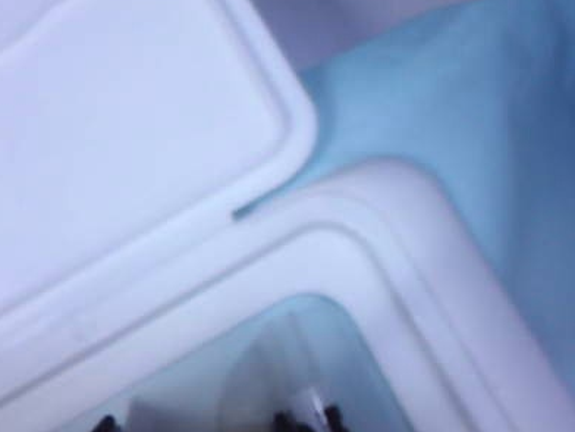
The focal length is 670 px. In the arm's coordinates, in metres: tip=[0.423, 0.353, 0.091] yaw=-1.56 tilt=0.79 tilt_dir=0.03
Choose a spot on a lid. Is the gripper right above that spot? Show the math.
Lid: pixel (97, 108)
Going straight down, the gripper lands at: (199, 403)
Gap right in the image ≈ -0.021 m
Gap up in the image ≈ 0.049 m
Image right, in the arm's axes = (cos(yaw), sin(yaw)) = (cos(-1.56), sin(-1.56)) = (0.011, -1.000)
Image up, in the arm's axes = (-sin(yaw), cos(yaw)) = (1.000, 0.011)
Move = gap right · image right + gap up · image up = -0.021 · (0.011, -1.000) + 0.049 · (1.000, 0.011) = (0.049, 0.022) m
New position = tip + move = (0.423, 0.353) + (0.049, 0.022) = (0.472, 0.375) m
Distance to move = √(0.049² + 0.022²) = 0.054 m
Lined up (within 0.02 m)? 0.054 ≥ 0.02, so no
